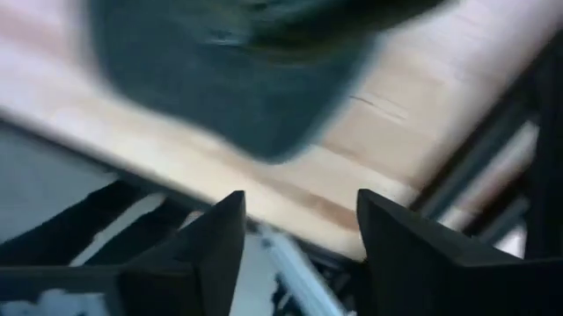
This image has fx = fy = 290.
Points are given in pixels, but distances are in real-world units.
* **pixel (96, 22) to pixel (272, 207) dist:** 21.1 cm
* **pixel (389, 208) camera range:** 8.8 cm
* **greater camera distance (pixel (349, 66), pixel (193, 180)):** Pixel (193, 180)
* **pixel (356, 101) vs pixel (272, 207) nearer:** Pixel (356, 101)
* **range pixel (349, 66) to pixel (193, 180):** 17.4 cm
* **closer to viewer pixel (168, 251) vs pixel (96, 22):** Pixel (168, 251)
